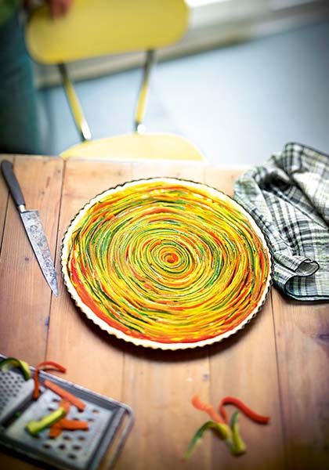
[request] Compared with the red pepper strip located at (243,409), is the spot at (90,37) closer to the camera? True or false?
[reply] False
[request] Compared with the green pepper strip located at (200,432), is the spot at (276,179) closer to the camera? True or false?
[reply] False
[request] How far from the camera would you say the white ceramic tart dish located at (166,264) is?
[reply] It's about 108 cm away.
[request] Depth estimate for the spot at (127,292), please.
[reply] Roughly 105 cm.
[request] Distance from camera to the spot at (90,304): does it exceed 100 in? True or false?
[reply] False
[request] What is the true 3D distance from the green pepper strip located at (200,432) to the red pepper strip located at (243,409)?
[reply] My estimate is 6 cm.
